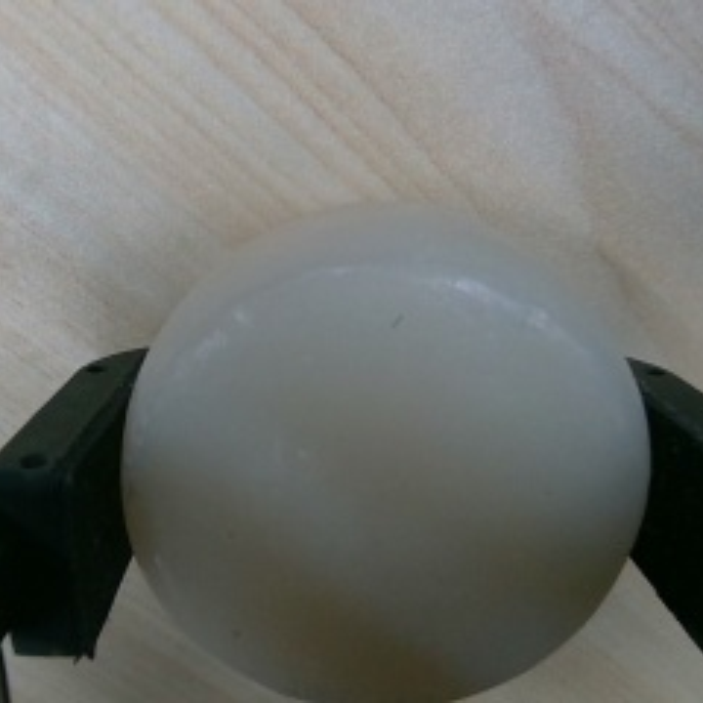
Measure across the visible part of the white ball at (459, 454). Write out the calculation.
True size ≈ 6.2 cm
Endpoints: (124, 454), (645, 454)
Size in pixels = 645 − 124 = 521 px
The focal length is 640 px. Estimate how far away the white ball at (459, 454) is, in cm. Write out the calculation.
Depth = focal length × true size / size in pixels = 640 × 6.2 / 521 = 7.6 cm
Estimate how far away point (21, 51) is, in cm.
9.2
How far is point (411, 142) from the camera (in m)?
0.096
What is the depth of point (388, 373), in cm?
6.9
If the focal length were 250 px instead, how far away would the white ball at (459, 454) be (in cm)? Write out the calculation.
Depth = focal length × true size / size in pixels = 250 × 6.2 / 521 = 3.0 cm
